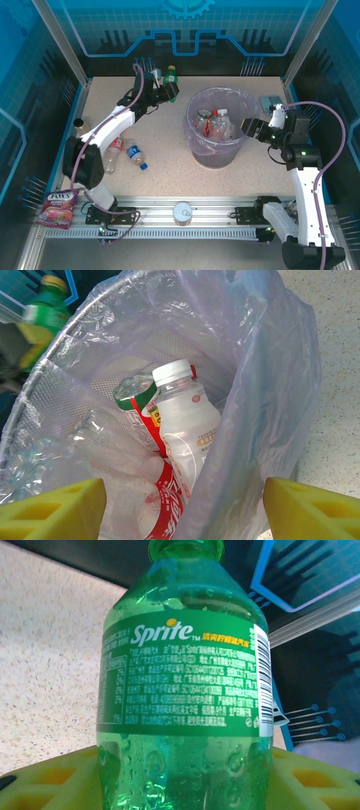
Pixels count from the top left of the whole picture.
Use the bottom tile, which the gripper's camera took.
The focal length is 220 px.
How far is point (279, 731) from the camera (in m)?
0.647
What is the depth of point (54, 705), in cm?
28.7
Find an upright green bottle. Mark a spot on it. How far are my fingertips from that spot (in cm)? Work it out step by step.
Where the fingertips would meet: at (183, 754), depth ≈ 9.3 cm
Upright green bottle: at (182, 681), depth ≈ 6.3 cm
Forward = object depth - fingertip depth = 6.3 - 9.3 = -3.0 cm
Right of the fingertips ≈ -0.1 cm
Down from the fingertips ≈ -3.2 cm
Distance = sqrt(forward^2 + right^2 + down^2) = sqrt((-3.0)^2 + (-0.1)^2 + (-3.2)^2) = 4.4 cm
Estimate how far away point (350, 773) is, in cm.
6.5
